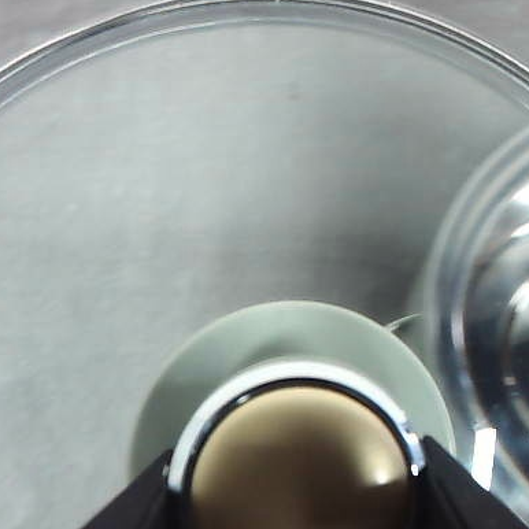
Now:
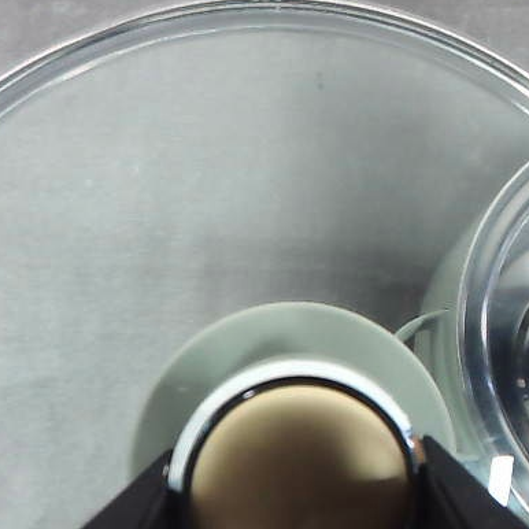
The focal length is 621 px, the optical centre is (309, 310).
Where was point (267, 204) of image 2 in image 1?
[253, 201]
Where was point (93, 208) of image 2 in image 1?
[82, 211]
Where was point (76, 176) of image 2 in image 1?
[63, 180]
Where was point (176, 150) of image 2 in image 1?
[161, 150]
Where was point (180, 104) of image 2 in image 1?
[164, 106]
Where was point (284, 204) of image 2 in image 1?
[269, 201]
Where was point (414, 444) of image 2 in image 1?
moved
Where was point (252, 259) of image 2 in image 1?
[239, 256]
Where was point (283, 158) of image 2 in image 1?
[266, 155]
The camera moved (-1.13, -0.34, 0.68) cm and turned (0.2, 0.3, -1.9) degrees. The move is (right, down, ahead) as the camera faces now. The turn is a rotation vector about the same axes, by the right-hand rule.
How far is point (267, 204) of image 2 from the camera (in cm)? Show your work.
Same point in image 1: (253, 201)
Lens distortion: small
Without the rotation = (253, 201) rotated by (-0.2, -0.3, 1.9) degrees = (253, 201)
Parallax in x = 253 - 267 = -14 px
Pixels from centre = 253 - 309 = -56 px
Depth = (focal length × move right - pixels from centre × move ahead) / parallax = (621 × (-1.13) - (-56) × 0.68) / (-14) = (-701.73 - (-38.08)) / (-14) = -663.65 / (-14) = 47.4 cm
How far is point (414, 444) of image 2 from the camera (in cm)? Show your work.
Same point in image 1: it moved, so can't triangulate
Depth ≈ 11.0 cm
